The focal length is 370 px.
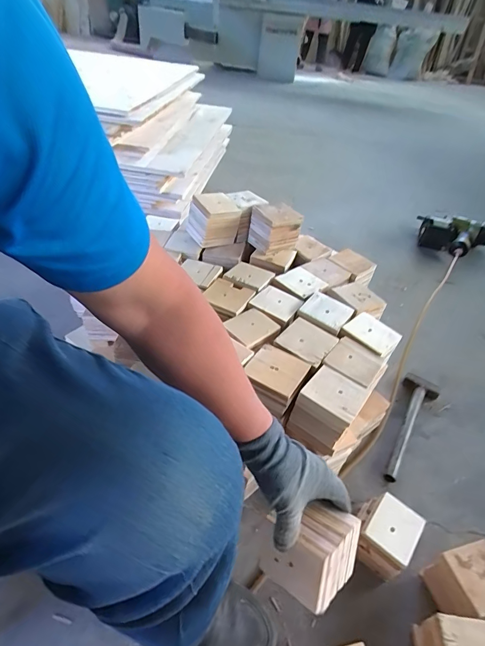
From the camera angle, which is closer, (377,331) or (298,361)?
(298,361)

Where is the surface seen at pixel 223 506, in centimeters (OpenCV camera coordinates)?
(-1.3, 12.9, 26.2)

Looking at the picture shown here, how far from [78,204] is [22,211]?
0.035m

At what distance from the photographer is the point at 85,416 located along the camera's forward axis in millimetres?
258

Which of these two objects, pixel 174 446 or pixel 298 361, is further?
pixel 298 361

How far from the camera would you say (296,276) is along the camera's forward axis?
0.834m

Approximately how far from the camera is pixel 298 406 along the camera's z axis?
59.9 cm

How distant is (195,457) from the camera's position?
0.253 meters

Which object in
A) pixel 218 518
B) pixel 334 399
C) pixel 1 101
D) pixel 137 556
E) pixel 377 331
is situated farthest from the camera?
pixel 377 331

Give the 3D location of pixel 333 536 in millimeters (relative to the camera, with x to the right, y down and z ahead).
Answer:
(112, 260, 454)

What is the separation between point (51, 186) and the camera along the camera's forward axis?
0.717 ft

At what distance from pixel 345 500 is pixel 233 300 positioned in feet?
1.359

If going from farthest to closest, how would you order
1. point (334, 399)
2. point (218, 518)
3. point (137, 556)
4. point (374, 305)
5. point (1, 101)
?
point (374, 305)
point (334, 399)
point (218, 518)
point (137, 556)
point (1, 101)

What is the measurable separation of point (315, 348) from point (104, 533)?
491 millimetres

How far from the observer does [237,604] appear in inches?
21.80

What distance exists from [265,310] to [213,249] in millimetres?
230

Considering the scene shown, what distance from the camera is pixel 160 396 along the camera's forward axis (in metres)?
0.283

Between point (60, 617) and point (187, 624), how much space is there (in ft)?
0.883

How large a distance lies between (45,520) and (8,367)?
12.1cm

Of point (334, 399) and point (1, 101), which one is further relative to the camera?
point (334, 399)

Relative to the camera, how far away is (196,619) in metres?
0.420

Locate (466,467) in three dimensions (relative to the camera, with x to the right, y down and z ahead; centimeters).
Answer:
(49.4, 32.0, 82.2)

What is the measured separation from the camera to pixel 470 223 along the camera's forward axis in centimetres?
172.1
